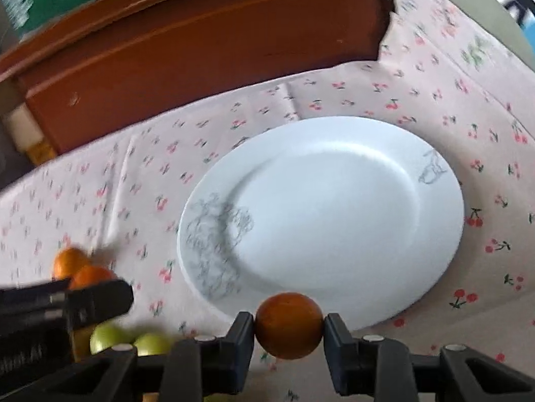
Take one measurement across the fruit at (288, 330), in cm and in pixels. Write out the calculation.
Physical size ≈ 2.5 cm
Endpoints: (288, 292), (288, 359)
Size in the image = 359 - 292 = 67 px
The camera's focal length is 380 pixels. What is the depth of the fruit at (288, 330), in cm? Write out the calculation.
Depth = focal length × physical size / size in the image = 380 × 2.5 / 67 = 14.2 cm
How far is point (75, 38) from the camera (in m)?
0.313
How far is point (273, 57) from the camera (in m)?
0.391
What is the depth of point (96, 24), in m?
0.307
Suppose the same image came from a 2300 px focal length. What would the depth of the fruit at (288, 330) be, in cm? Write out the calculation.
Depth = focal length × physical size / size in the image = 2300 × 2.5 / 67 = 85.8 cm
